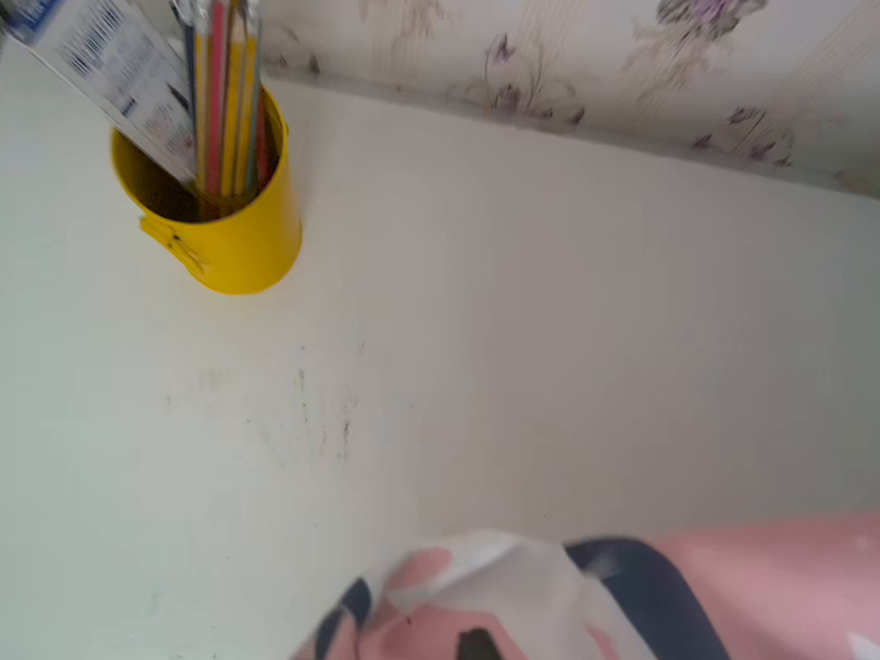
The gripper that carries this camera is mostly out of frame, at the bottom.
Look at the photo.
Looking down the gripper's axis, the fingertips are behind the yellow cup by 10.3 in.
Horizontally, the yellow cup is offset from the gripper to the left.
